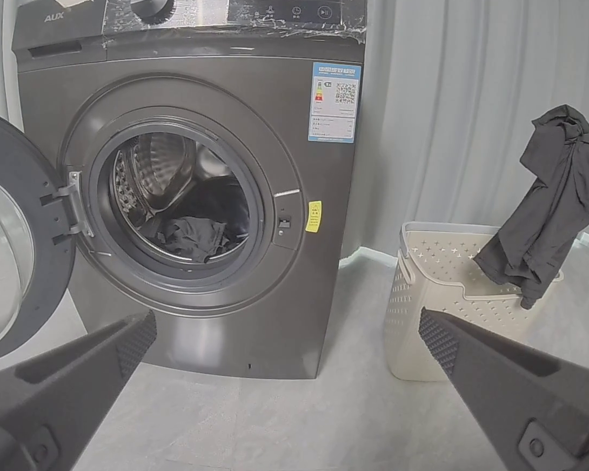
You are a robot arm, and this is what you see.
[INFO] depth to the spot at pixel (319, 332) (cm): 60.0
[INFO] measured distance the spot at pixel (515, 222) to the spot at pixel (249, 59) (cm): 51.2
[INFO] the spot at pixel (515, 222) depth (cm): 42.4
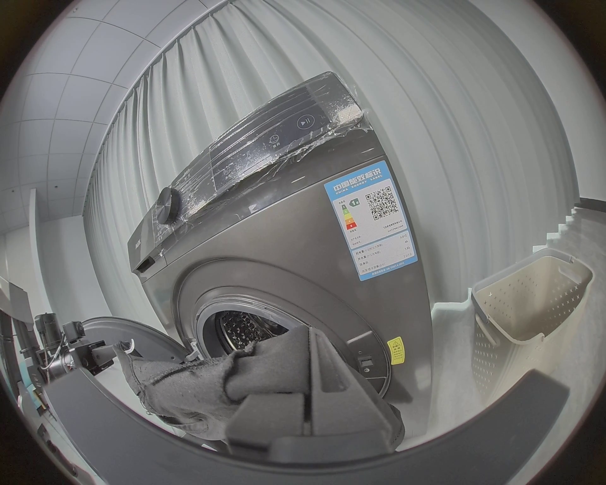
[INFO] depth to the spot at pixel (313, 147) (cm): 14.9
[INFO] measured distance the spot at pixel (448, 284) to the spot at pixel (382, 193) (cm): 87.3
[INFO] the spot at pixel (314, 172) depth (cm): 16.0
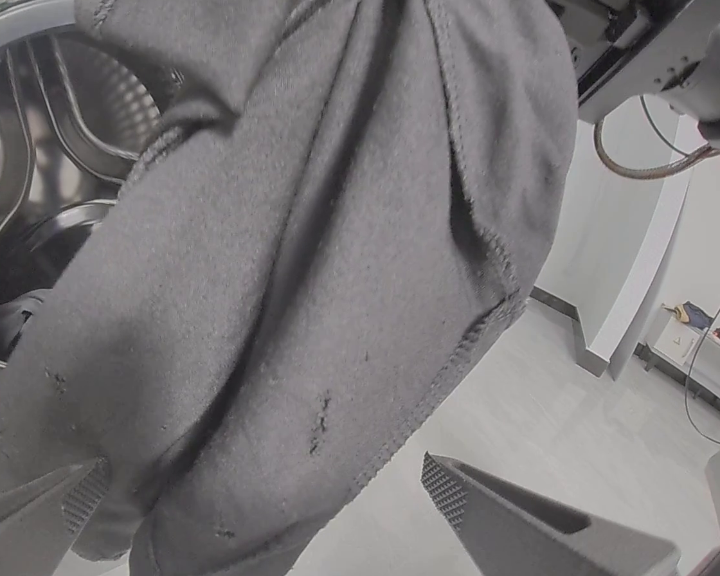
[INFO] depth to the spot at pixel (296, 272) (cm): 7.5
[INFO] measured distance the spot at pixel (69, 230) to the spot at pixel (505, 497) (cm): 52.9
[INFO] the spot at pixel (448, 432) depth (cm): 87.5
